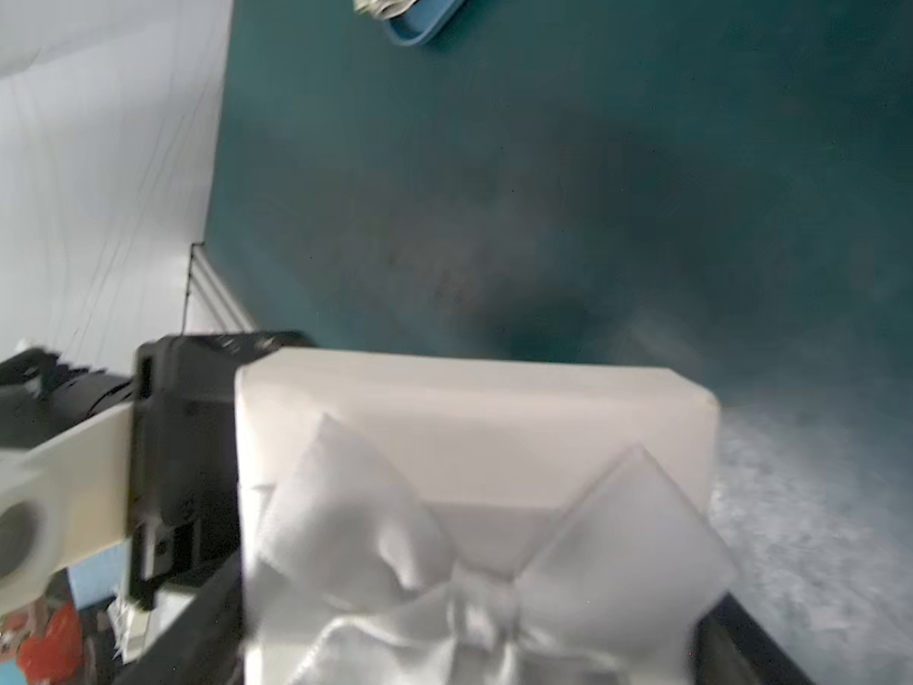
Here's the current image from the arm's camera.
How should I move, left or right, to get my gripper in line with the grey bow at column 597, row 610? Right.
